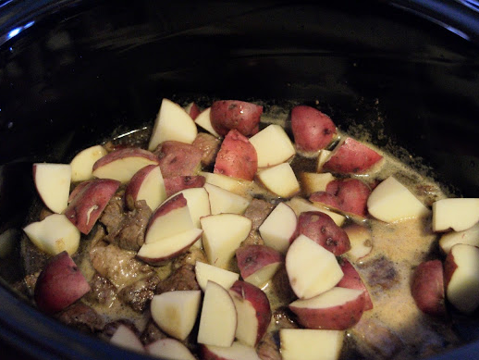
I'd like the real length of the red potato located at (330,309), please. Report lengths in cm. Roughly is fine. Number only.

4

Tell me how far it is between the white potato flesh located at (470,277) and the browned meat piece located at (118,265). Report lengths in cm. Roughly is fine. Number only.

21

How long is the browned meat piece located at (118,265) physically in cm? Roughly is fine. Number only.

4

